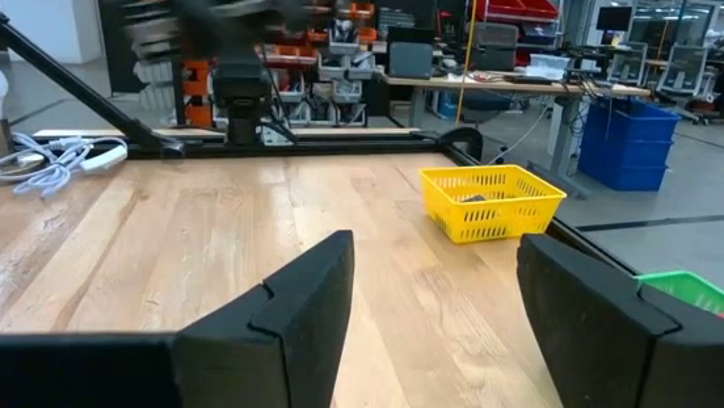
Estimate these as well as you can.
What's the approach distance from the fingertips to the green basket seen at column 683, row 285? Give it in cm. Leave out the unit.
19.4
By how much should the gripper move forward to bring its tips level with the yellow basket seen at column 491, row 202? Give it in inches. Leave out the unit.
13.1
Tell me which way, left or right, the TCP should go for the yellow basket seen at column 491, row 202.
right
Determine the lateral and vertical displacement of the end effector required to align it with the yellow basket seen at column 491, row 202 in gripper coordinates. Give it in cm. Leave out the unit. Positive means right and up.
(9.7, -13.8)
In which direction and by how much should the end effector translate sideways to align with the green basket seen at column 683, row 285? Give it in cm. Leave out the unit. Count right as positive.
22.8
